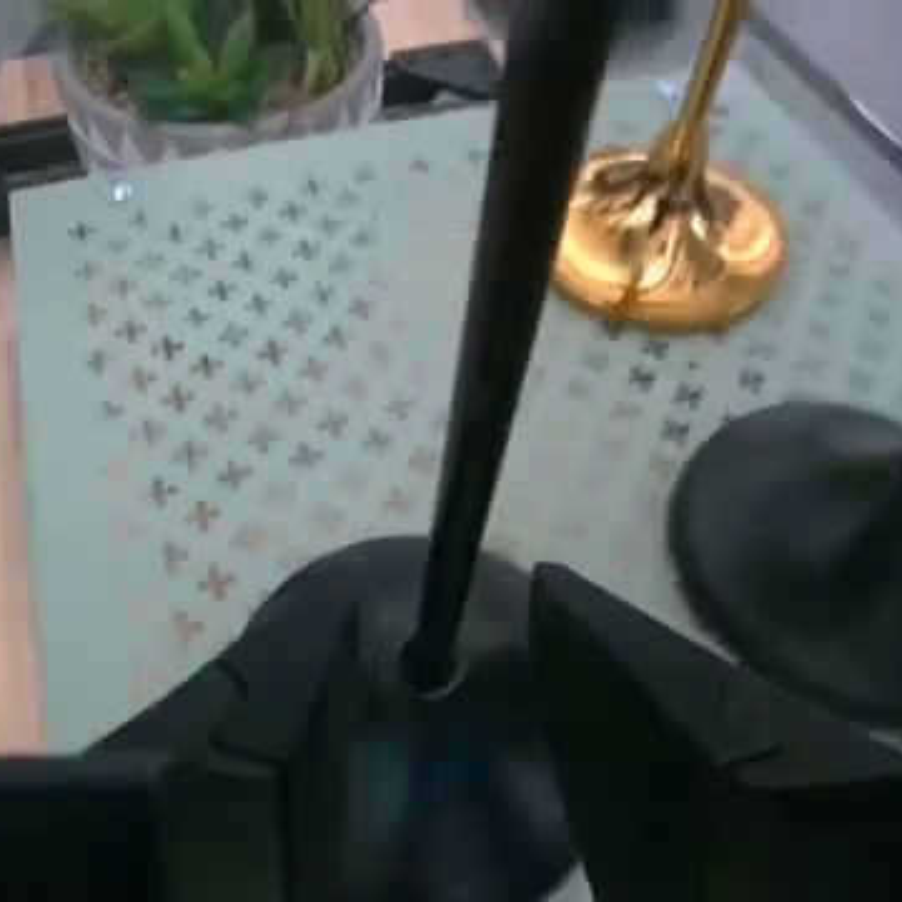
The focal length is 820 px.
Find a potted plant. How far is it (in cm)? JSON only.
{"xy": [194, 76], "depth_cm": 28.8}
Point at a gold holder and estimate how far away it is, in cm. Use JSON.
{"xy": [672, 246], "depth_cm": 19.5}
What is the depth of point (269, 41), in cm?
29.6
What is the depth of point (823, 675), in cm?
13.8
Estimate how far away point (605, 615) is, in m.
0.084
